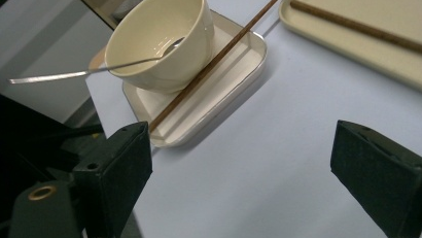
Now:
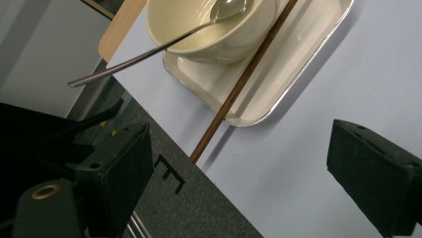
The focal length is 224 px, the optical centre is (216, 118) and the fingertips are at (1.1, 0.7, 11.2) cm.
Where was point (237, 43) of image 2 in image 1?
[164, 76]
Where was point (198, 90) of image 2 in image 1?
[142, 111]
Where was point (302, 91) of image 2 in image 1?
[218, 125]
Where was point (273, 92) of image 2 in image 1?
[194, 121]
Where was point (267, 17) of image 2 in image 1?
[194, 58]
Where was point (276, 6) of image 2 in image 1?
[205, 53]
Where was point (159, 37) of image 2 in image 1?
[109, 62]
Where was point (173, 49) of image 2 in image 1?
[116, 72]
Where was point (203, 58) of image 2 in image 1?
[140, 84]
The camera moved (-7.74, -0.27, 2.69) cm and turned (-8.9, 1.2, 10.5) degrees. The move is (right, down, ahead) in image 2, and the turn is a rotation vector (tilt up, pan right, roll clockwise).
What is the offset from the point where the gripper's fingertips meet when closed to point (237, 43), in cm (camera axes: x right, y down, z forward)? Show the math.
Same point in image 1: (164, 76)
Lens distortion: small
Corrected for the turn = (164, 76) rotated by (8.9, -1.2, -10.5) degrees = (147, 50)
Parallax in x = 147 - 237 = -90 px
Pixels from centre = 147 - 216 = -69 px
Depth = (focal length * move right - pixels from centre * move ahead) / parallax = (224 * (-7.74) - (-69) * 2.69) / (-90) = (-1733.76 - (-185.61)) / (-90) = -1548.15 / (-90) = 17.2 cm
Right of the camera = (x - centre x) * depth / focal length = (237 - 216) * 17.2 / 224 = 1.6 cm
Down from the camera = (y - centre y) * depth / focal length = (43 - 118) * 17.2 / 224 = -5.8 cm
Offset = (right, down, depth) - fingertips = (1.6, -5.8, 17.2) - (1.1, 0.7, 11.2) = (0.5, -6.5, 6.0) cm
If I closed now, would that point be between the fingertips? no
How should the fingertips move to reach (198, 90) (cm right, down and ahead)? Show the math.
Same point in image 1: (142, 111)
Lens distortion: small
Corrected for the turn = (142, 111) rotated by (8.9, -1.2, -10.5) degrees = (133, 90)
Parallax in x = 133 - 198 = -65 px
Pixels from centre = 133 - 216 = -83 px
Depth = (focal length * move right - pixels from centre * move ahead) / parallax = (224 * (-7.74) - (-83) * 2.69) / (-65) = (-1733.76 - (-223.27)) / (-65) = -1510.49 / (-65) = 23.2 cm
Right of the camera = (x - centre x) * depth / focal length = (198 - 216) * 23.2 / 224 = -1.9 cm
Down from the camera = (y - centre y) * depth / focal length = (90 - 118) * 23.2 / 224 = -2.9 cm
Offset = (right, down, depth) - fingertips = (-1.9, -2.9, 23.2) - (1.1, 0.7, 11.2) = (-3.0, -3.6, 12.0) cm
If I closed now, would that point be between the fingertips? no
